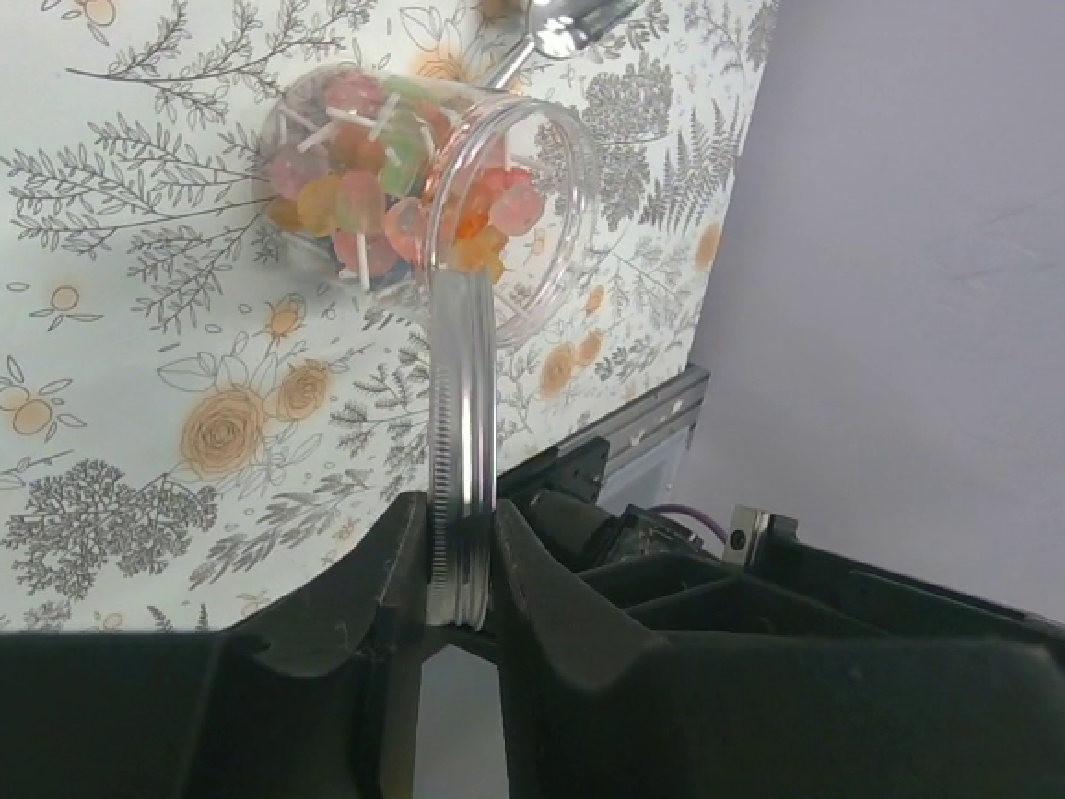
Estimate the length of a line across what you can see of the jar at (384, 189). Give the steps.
Physical span ≈ 12.9 cm
Edges: (264, 159), (588, 240)
Apparent span = sqrt((588 - 264)^2 + (240 - 159)^2) = 334 px
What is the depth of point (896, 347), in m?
0.599
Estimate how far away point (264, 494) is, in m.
0.336
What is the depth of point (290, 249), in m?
0.293
